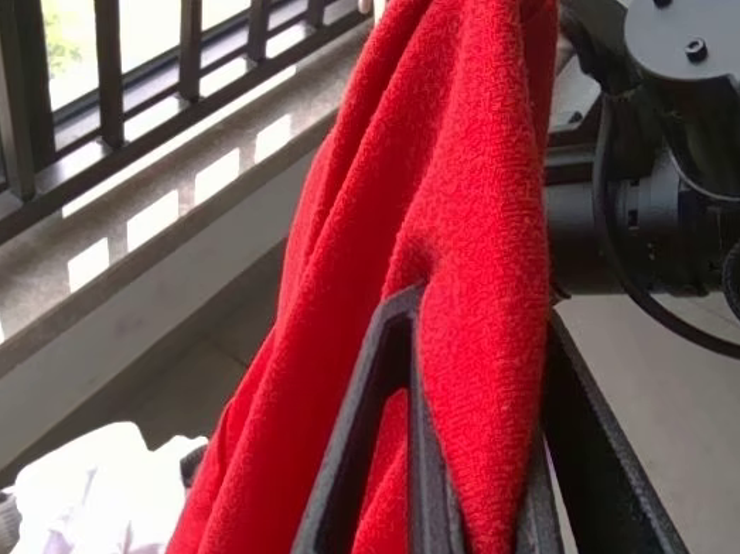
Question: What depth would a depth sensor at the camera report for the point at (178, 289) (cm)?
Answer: 119.6 centimeters

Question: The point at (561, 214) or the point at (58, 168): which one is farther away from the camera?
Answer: the point at (58, 168)

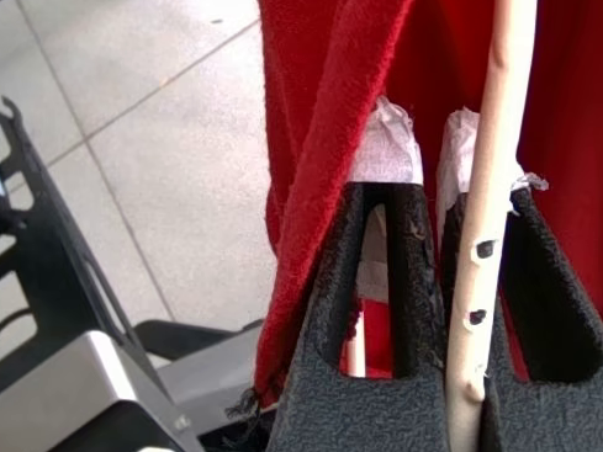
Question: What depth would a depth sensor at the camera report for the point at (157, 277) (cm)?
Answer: 111.3 centimeters

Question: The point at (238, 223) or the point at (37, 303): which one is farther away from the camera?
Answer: the point at (238, 223)

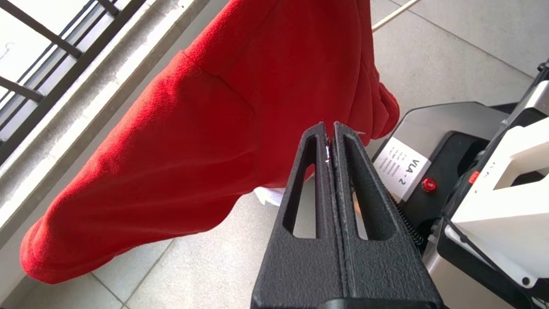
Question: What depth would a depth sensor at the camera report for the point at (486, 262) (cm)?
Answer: 47.3 centimeters

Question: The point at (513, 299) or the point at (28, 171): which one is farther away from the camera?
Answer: the point at (28, 171)

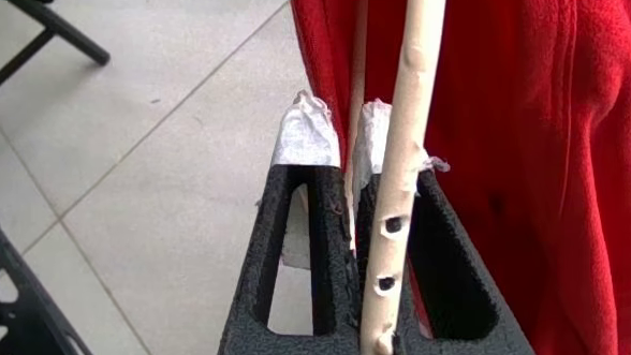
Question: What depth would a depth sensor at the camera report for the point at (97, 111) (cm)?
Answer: 127.4 centimeters

